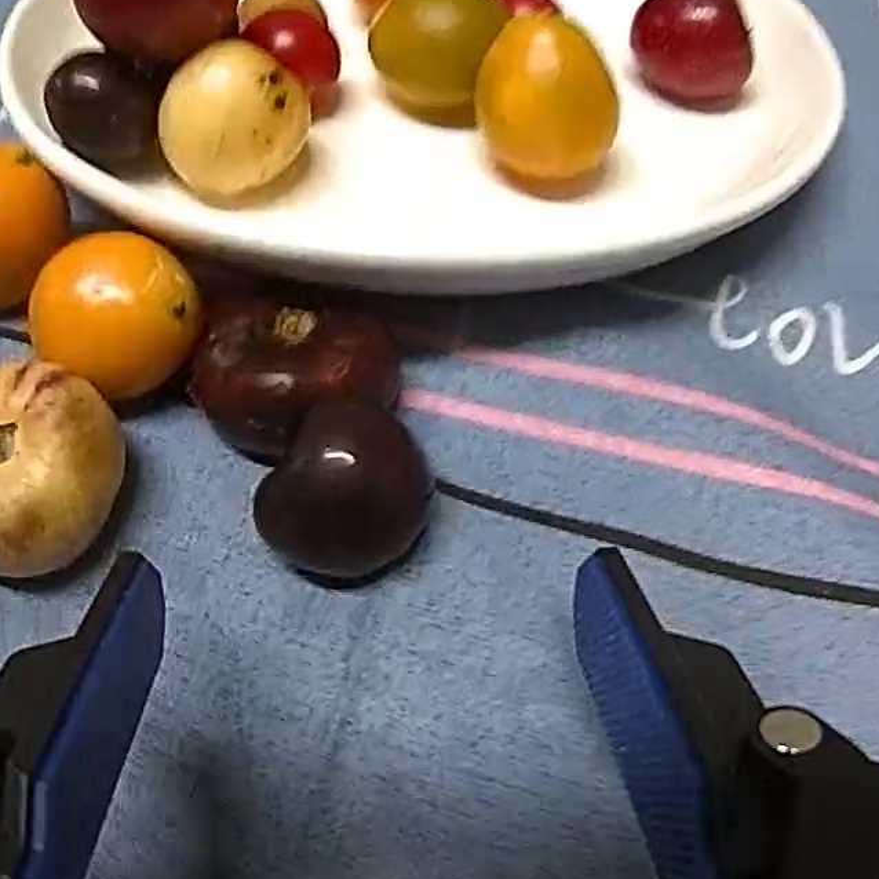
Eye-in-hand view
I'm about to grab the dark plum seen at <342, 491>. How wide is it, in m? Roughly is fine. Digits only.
0.03
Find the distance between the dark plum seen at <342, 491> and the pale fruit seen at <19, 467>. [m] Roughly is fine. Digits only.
0.06
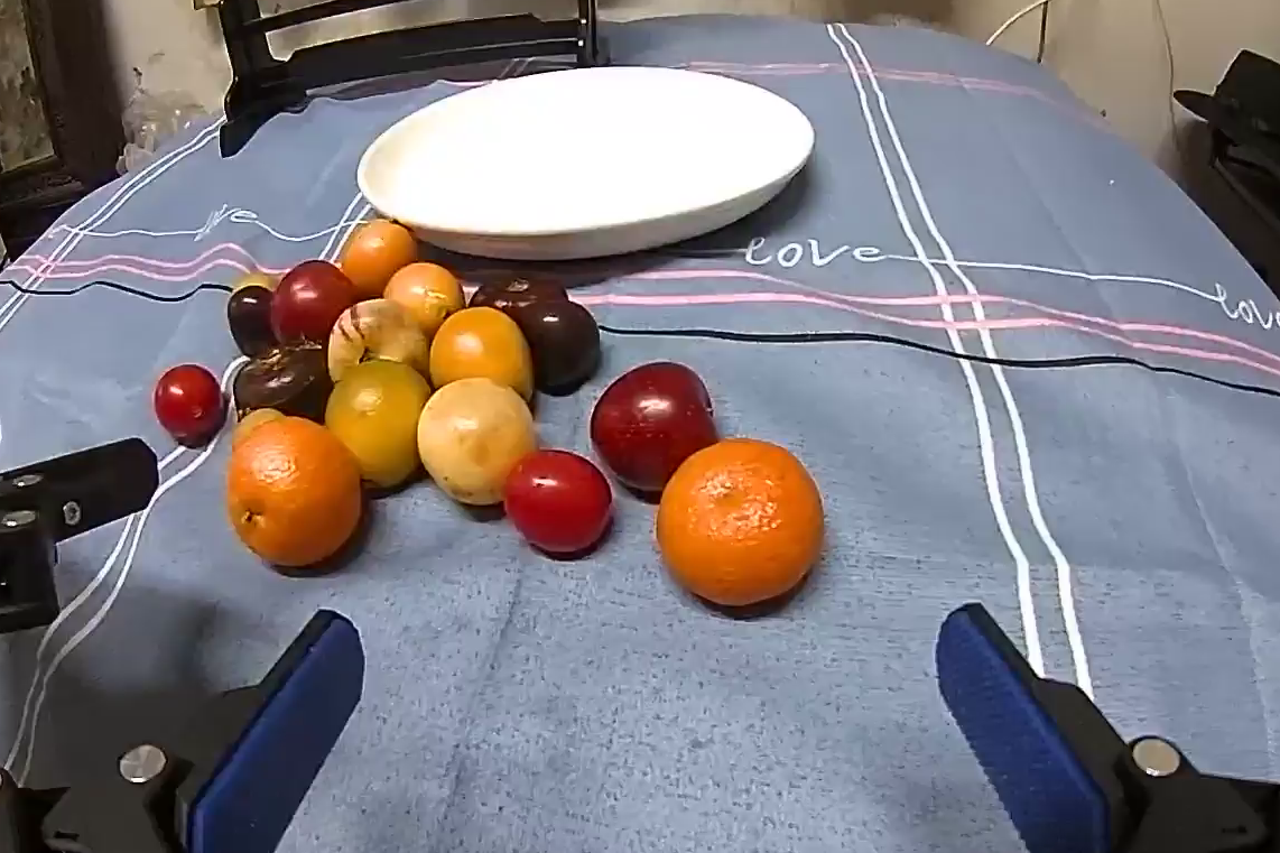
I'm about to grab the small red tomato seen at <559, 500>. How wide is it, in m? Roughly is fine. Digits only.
0.03
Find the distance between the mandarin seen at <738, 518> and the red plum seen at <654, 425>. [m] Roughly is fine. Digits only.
0.04
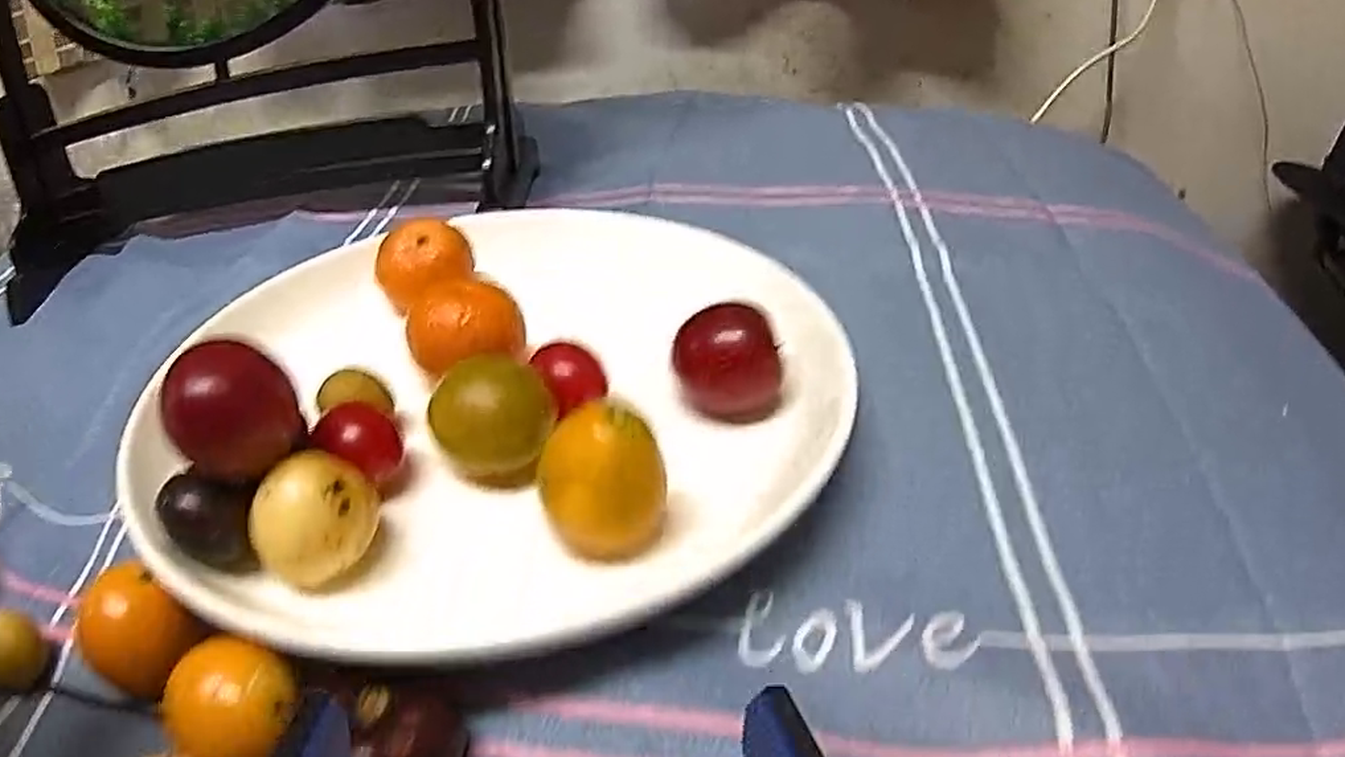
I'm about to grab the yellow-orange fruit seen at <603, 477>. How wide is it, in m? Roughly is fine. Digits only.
0.04
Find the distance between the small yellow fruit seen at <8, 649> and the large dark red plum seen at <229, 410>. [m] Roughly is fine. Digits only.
0.11
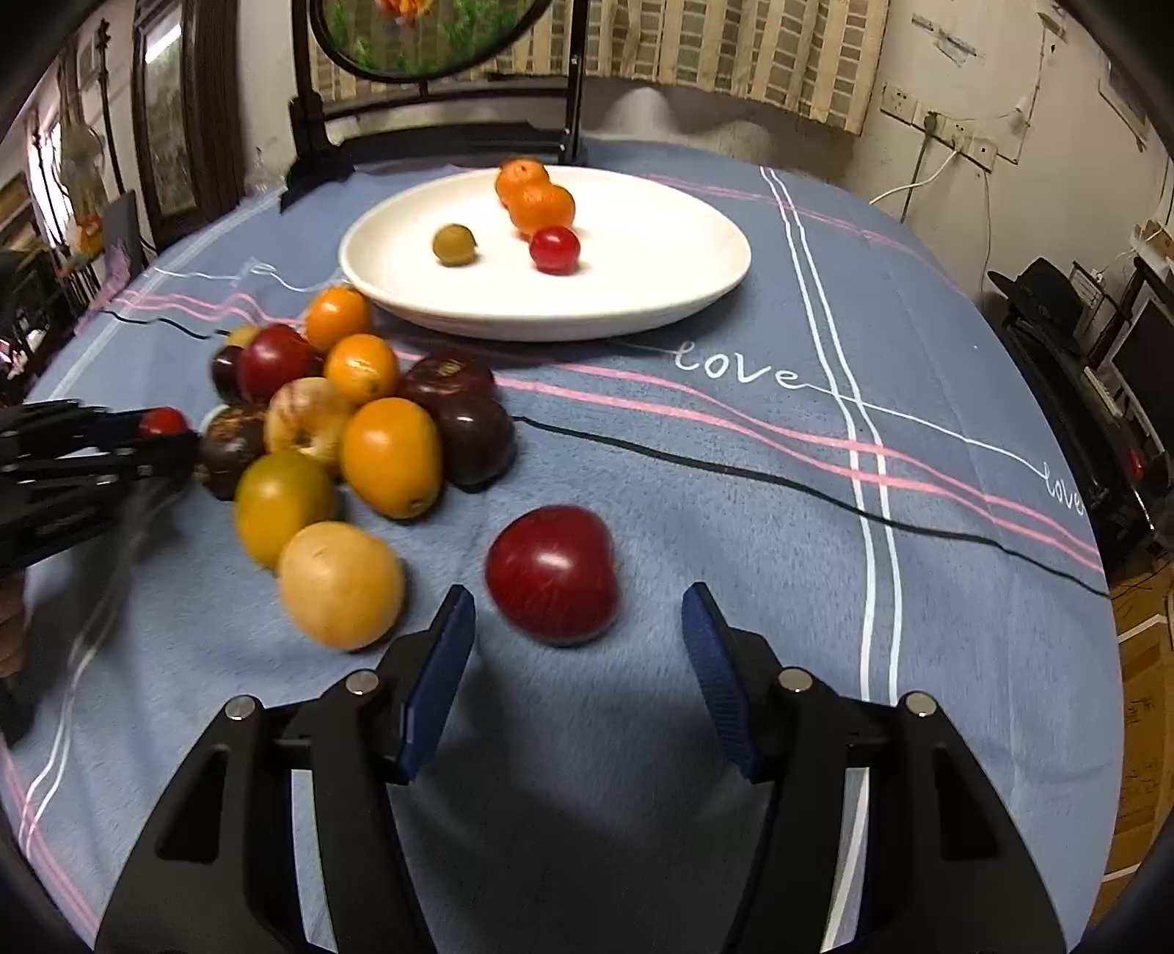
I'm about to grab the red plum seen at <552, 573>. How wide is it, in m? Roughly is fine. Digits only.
0.04
